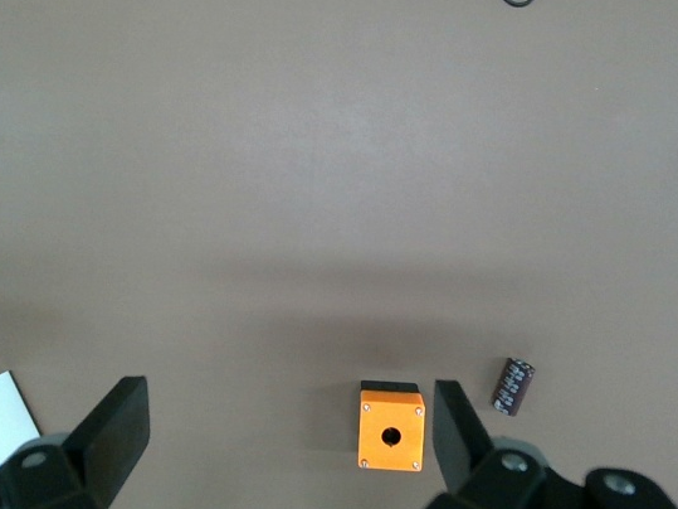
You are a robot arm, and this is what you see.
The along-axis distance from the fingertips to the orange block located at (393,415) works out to 35.7 cm.
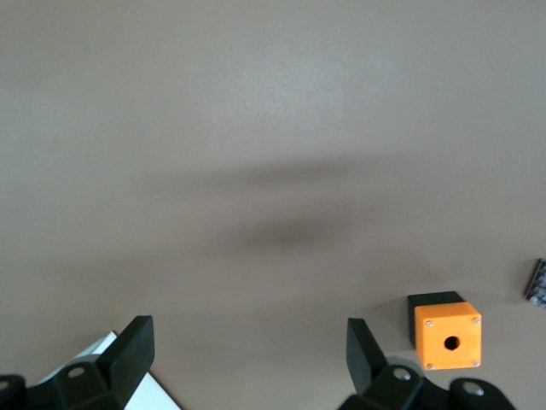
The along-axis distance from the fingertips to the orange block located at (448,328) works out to 24.2 cm.
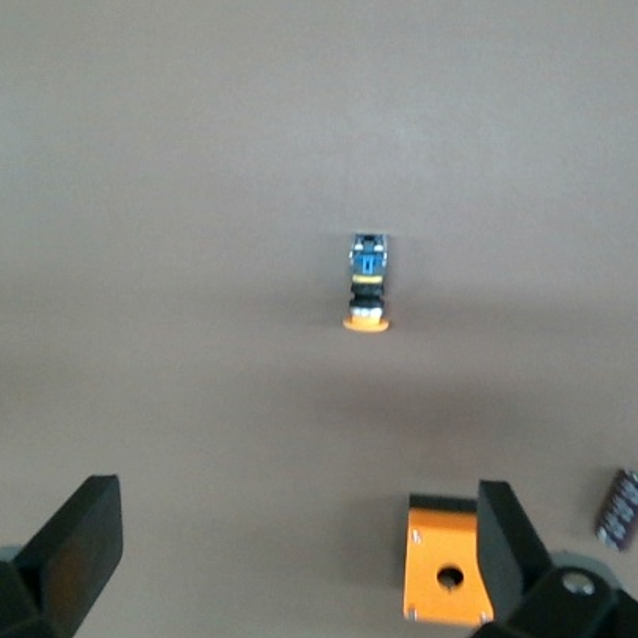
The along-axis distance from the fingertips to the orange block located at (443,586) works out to 29.7 cm.
